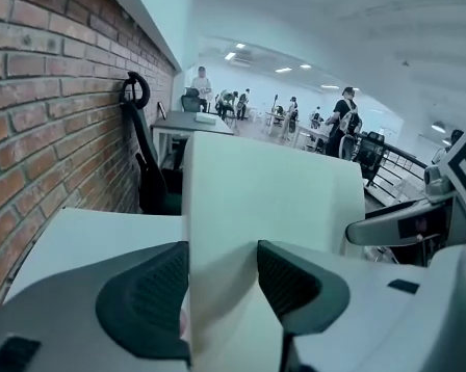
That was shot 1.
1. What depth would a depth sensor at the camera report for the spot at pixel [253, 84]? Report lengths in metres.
Approx. 4.49 metres
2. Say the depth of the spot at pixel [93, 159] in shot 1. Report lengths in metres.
Approx. 0.48 metres
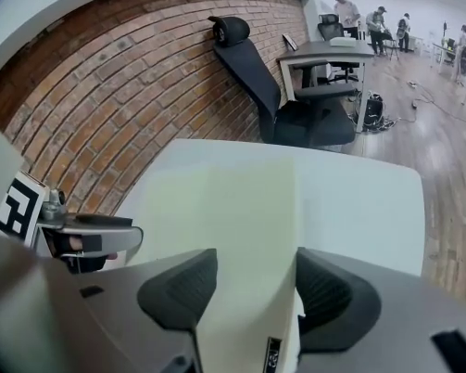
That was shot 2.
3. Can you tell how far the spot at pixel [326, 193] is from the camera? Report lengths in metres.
Approx. 0.21 metres
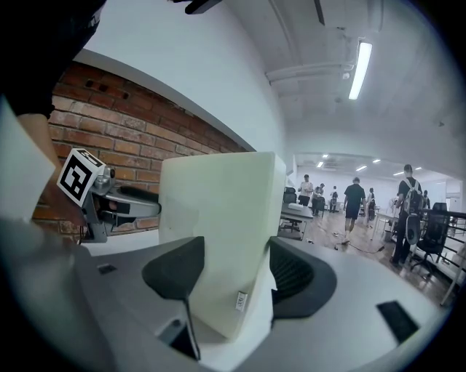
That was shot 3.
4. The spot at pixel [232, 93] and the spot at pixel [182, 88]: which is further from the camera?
The spot at pixel [232, 93]
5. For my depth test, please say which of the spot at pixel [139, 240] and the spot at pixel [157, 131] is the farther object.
The spot at pixel [157, 131]
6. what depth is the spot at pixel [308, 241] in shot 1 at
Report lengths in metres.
Approx. 0.12 metres
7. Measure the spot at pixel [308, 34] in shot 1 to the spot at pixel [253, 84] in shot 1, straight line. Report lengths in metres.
Approx. 2.65 metres
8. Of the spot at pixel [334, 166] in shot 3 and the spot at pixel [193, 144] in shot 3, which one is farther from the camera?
The spot at pixel [334, 166] in shot 3
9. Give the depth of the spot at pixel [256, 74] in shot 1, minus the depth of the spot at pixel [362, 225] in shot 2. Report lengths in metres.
4.13 metres
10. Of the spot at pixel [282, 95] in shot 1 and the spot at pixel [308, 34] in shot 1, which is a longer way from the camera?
The spot at pixel [282, 95] in shot 1
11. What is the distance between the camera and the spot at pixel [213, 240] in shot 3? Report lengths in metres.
Approx. 0.10 metres
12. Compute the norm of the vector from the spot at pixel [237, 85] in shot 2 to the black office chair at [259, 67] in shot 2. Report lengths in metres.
Approx. 0.18 metres
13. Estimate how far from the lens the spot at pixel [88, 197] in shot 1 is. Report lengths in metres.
Approx. 0.47 metres
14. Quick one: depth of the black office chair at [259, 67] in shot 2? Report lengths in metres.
Approx. 0.68 metres
